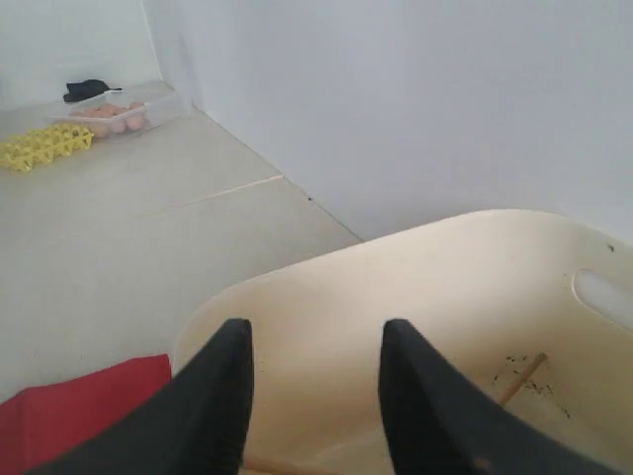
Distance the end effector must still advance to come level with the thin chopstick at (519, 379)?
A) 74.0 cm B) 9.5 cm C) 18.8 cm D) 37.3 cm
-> C)
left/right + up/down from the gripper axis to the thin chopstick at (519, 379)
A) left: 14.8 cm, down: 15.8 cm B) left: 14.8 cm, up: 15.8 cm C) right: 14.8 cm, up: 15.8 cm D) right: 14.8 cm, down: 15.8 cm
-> D)
